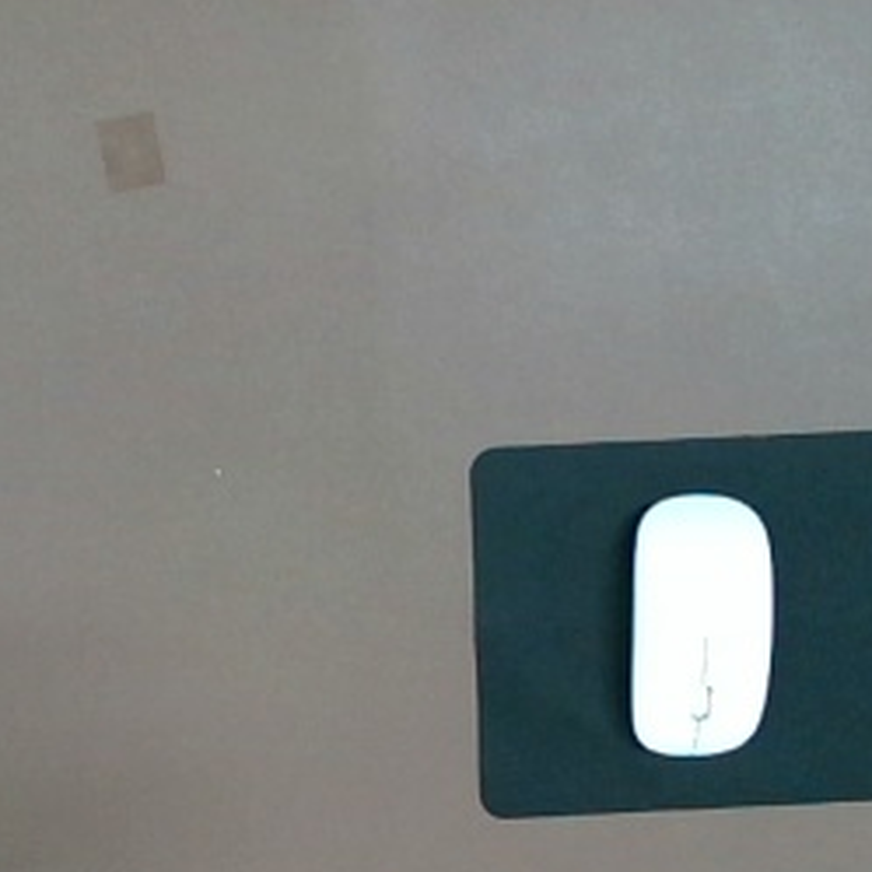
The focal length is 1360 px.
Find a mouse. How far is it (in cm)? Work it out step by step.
Position in the image: (698, 625)
Opposite edges: (702, 495), (702, 754)
Span in pixels = 754 - 495 = 259 px
Actual span ~ 11.1 cm
Depth = focal length * actual span / span in pixels = 1360 * 11.1 / 259 = 58.3 cm
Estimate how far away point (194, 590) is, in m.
0.582
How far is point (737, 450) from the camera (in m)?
0.576
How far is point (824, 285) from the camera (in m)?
0.567
